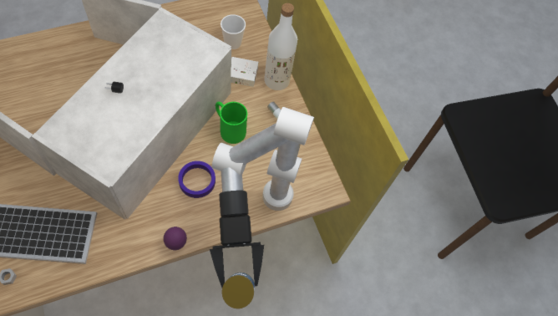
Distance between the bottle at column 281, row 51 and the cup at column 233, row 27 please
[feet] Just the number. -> 0.9
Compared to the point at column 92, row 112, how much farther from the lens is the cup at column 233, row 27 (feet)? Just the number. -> 1.2
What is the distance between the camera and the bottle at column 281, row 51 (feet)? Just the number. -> 4.4
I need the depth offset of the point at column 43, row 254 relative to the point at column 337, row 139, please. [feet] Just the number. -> -1.1
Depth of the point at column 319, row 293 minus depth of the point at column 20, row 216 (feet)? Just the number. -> 2.2
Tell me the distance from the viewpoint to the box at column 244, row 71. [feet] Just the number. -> 4.9
